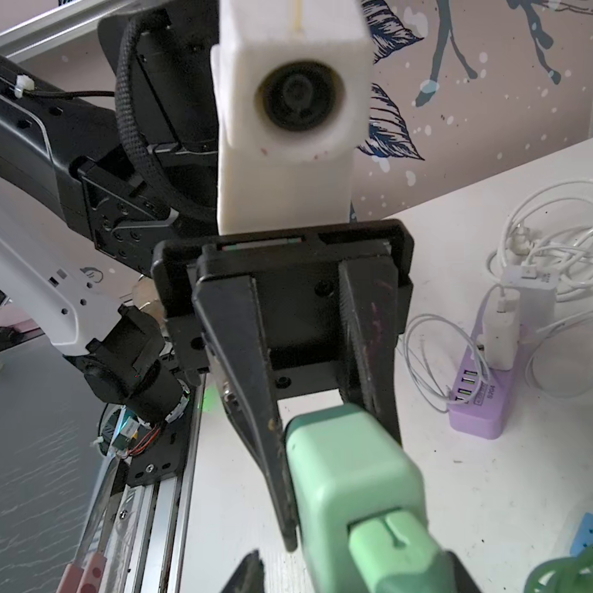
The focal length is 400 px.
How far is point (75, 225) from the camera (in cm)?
24.8
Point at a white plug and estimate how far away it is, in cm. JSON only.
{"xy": [501, 309], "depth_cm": 35.3}
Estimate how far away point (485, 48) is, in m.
0.60
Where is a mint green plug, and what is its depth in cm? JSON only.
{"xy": [357, 478], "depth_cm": 8.1}
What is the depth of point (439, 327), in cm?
48.6
